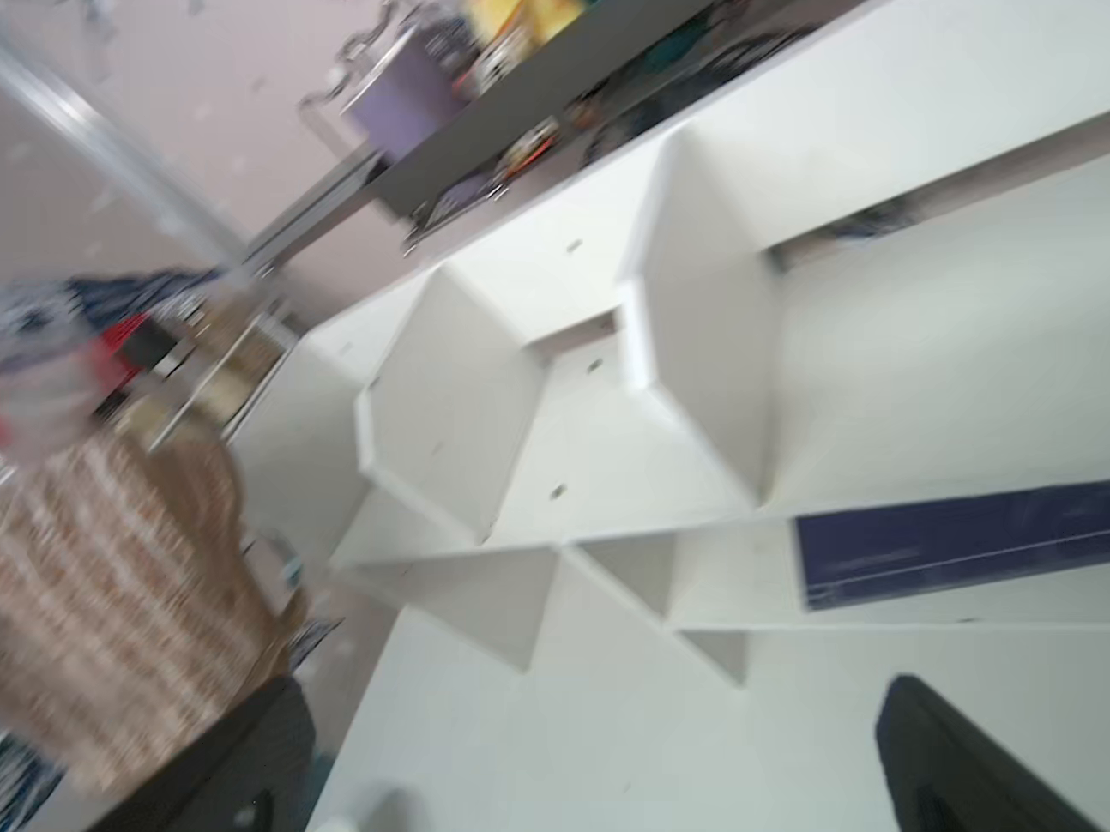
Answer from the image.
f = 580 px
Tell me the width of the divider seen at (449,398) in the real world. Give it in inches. 4 in
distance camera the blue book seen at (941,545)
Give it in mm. 312 mm
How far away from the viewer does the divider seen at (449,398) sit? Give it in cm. 38 cm
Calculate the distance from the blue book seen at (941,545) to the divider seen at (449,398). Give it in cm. 30 cm
